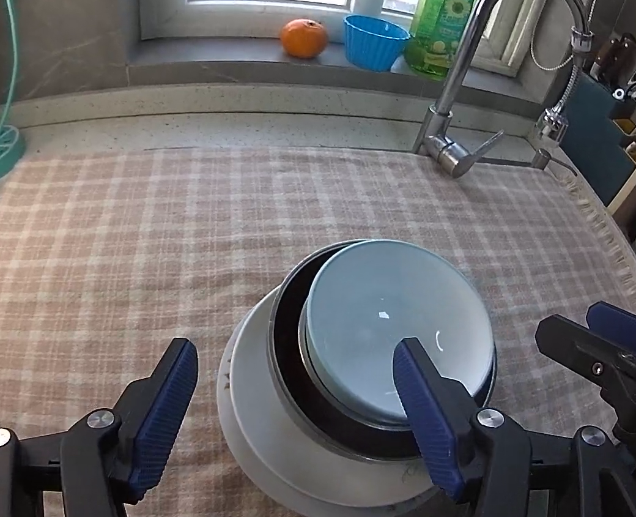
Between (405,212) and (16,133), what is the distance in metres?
0.573

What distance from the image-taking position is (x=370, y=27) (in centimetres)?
56.3

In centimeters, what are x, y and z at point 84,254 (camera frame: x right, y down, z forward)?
(-22.7, -0.3, 31.7)

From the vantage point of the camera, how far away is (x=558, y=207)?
52.2 centimetres

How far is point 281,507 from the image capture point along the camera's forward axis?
0.230 meters

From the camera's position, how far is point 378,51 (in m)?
0.523

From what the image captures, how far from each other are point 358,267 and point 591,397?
0.349 metres

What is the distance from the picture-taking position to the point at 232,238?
362 millimetres

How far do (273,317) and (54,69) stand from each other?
1.776 feet

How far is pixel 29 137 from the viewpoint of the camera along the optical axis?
451 mm

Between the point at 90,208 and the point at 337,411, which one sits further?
the point at 90,208

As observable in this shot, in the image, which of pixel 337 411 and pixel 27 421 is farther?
pixel 27 421

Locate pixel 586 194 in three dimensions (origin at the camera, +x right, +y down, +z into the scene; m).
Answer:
(0.505, -0.114, 0.568)

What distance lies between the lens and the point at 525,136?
0.706 metres

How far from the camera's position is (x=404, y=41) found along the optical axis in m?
0.518

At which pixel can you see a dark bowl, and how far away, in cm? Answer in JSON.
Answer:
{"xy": [291, 360], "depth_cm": 18.8}

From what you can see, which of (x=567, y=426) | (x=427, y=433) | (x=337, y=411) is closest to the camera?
(x=427, y=433)

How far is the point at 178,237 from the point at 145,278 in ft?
0.181
